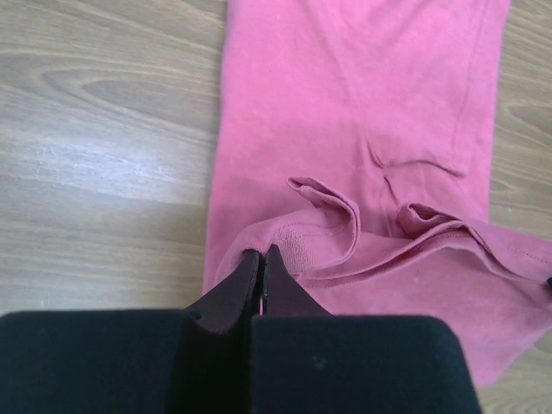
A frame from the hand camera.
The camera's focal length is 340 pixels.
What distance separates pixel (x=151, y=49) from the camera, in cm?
About 22.9 centimeters from the camera.
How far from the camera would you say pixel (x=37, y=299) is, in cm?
It's 21.5 centimeters away.
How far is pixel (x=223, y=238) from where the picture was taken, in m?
It's 0.237 meters away.
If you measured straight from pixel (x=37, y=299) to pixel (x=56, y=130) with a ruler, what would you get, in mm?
The distance is about 108 millimeters.
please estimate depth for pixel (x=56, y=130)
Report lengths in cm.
21.5 centimeters or so.
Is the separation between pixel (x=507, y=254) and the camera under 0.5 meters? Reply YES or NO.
YES
